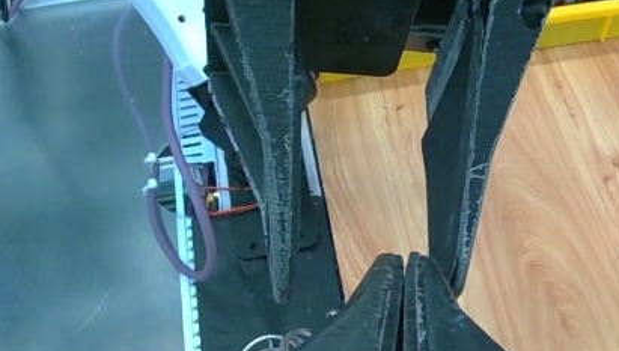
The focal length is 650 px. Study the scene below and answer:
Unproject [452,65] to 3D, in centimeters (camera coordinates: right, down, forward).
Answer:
(4.0, -3.0, 17.6)

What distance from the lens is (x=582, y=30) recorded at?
2.049 feet

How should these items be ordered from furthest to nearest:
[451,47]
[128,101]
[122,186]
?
[128,101] > [122,186] > [451,47]

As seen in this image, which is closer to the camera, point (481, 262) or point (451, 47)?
point (451, 47)

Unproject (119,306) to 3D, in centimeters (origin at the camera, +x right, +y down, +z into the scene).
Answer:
(-15.2, 10.8, 55.3)

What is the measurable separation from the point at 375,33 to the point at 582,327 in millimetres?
396

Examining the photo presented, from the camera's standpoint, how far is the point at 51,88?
0.69 metres

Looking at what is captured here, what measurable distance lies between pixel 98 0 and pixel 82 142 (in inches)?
7.56

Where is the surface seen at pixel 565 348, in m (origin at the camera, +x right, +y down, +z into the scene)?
(0.204, 0.138, 0.487)

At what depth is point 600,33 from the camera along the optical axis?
63.1 cm

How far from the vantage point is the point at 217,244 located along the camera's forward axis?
573 millimetres

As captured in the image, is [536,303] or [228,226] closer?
[536,303]

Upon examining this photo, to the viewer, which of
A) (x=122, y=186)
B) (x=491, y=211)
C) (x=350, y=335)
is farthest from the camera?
(x=122, y=186)

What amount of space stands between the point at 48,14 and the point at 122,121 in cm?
18.4

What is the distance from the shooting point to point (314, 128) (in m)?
0.63

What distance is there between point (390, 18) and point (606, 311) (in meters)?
0.41

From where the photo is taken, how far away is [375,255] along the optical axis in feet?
1.81

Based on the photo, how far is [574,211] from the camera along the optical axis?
1.799ft

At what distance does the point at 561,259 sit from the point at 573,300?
0.04m

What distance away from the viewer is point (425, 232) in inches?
21.96

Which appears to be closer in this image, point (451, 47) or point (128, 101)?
point (451, 47)

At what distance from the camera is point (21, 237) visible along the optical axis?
600mm

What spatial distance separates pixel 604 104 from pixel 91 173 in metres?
0.49
